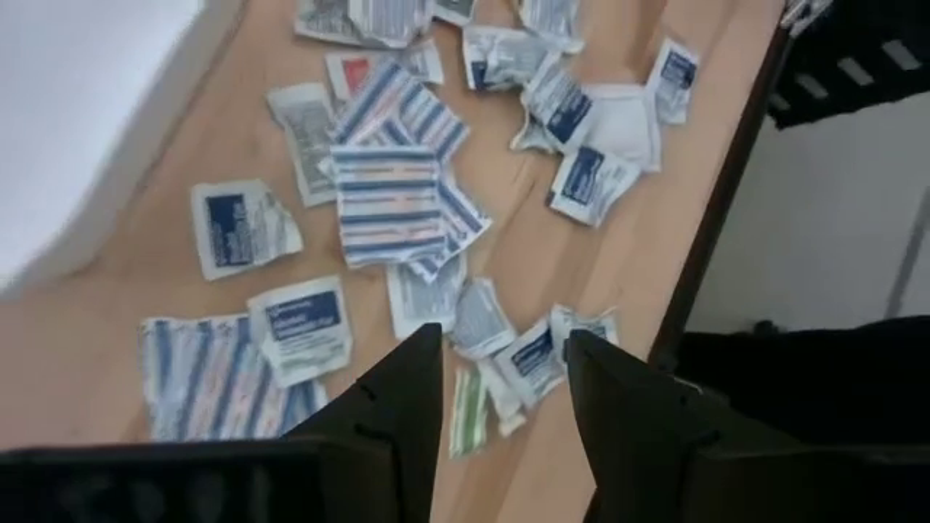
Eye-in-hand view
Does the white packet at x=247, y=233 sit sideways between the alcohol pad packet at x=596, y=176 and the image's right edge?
no
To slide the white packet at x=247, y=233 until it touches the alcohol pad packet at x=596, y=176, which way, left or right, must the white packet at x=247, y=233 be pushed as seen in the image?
right
